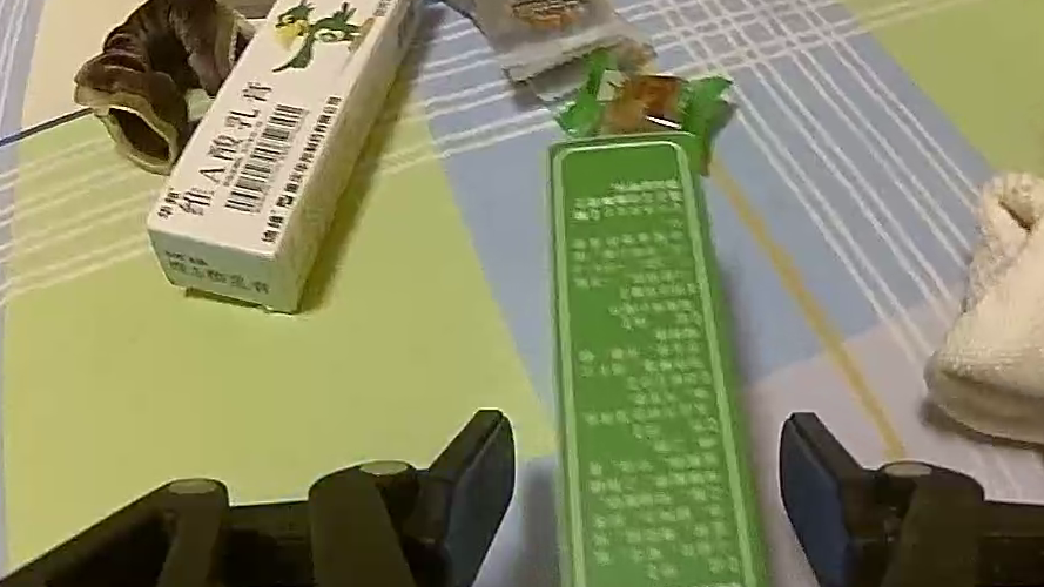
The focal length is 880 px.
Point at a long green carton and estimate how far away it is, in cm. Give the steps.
Position in the image: (660, 388)
Edge pixels: (560, 410), (739, 399)
Span in the image = sqrt((739 - 560)**2 + (410 - 399)**2) = 179 px
Physical span ~ 2.8 cm
Distance from the camera = focal length * physical span / span in the image = 880 * 2.8 / 179 = 13.8 cm
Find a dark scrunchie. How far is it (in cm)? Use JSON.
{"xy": [156, 61], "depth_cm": 24.7}
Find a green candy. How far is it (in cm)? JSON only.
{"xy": [651, 102], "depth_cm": 24.3}
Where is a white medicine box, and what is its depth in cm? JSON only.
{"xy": [287, 143], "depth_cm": 21.7}
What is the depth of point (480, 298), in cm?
22.0
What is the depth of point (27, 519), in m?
0.174
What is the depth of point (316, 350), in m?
0.210
